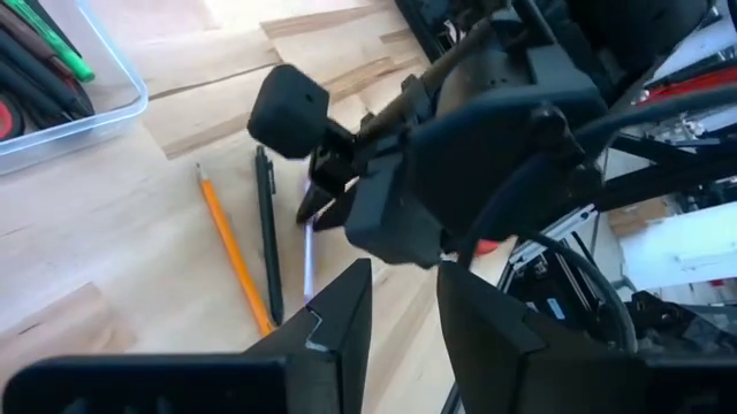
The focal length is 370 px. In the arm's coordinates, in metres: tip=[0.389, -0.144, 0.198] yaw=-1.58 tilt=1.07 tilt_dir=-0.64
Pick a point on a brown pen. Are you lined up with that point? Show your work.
Brown pen: pixel (21, 32)
Spot straight below the gripper: (160, 332)
Gap right in the picture ≈ -0.112 m
Gap up in the picture ≈ 0.151 m
Picture right, in the arm's axes = (cos(yaw), sin(yaw)) = (cos(-1.58), sin(-1.58)) = (-0.009, -1.000)
Picture up, in the arm's axes = (-sin(yaw), cos(yaw)) = (1.000, -0.009)
Move = gap right × picture right + gap up × picture up = -0.112 × (-0.009, -1.000) + 0.151 × (1.000, -0.009) = (0.152, 0.111) m
Goal = tip + move = (0.389, -0.144) + (0.152, 0.111) = (0.541, -0.033) m
Length of the move = √(0.152² + 0.111²) = 0.188 m
Lined up (within 0.02 m)? 0.188 ≥ 0.02, so no
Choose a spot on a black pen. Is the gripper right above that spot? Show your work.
Black pen: pixel (265, 167)
Spot straight below the gripper: (160, 332)
Gap right in the picture ≈ 0.049 m
Gap up in the picture ≈ 0.135 m
Picture right, in the arm's axes = (cos(yaw), sin(yaw)) = (cos(-1.58), sin(-1.58)) = (-0.009, -1.000)
Picture up, in the arm's axes = (-sin(yaw), cos(yaw)) = (1.000, -0.009)
Move = gap right × picture right + gap up × picture up = 0.049 × (-0.009, -1.000) + 0.135 × (1.000, -0.009) = (0.135, -0.050) m
Goal = tip + move = (0.389, -0.144) + (0.135, -0.050) = (0.524, -0.194) m
Length of the move = √(0.135² + (-0.050)²) = 0.144 m
Lined up (within 0.02 m)? 0.144 ≥ 0.02, so no
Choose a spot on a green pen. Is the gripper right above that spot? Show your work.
Green pen: pixel (70, 58)
Spot straight below the gripper: (160, 332)
Gap right in the picture ≈ -0.090 m
Gap up in the picture ≈ 0.148 m
Picture right, in the arm's axes = (cos(yaw), sin(yaw)) = (cos(-1.58), sin(-1.58)) = (-0.009, -1.000)
Picture up, in the arm's axes = (-sin(yaw), cos(yaw)) = (1.000, -0.009)
Move = gap right × picture right + gap up × picture up = -0.090 × (-0.009, -1.000) + 0.148 × (1.000, -0.009) = (0.149, 0.089) m
Goal = tip + move = (0.389, -0.144) + (0.149, 0.089) = (0.538, -0.055) m
Length of the move = √(0.149² + 0.089²) = 0.174 m
Lined up (within 0.02 m)? 0.174 ≥ 0.02, so no
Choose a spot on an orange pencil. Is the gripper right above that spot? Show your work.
Orange pencil: pixel (259, 311)
Spot straight below the gripper: (160, 332)
Gap right in the picture ≈ 0.062 m
Gap up in the picture ≈ 0.021 m
Picture right, in the arm's axes = (cos(yaw), sin(yaw)) = (cos(-1.58), sin(-1.58)) = (-0.009, -1.000)
Picture up, in the arm's axes = (-sin(yaw), cos(yaw)) = (1.000, -0.009)
Move = gap right × picture right + gap up × picture up = 0.062 × (-0.009, -1.000) + 0.021 × (1.000, -0.009) = (0.020, -0.062) m
Goal = tip + move = (0.389, -0.144) + (0.020, -0.062) = (0.409, -0.206) m
Length of the move = √(0.020² + (-0.062)²) = 0.065 m
Lined up (within 0.02 m)? 0.065 ≥ 0.02, so no
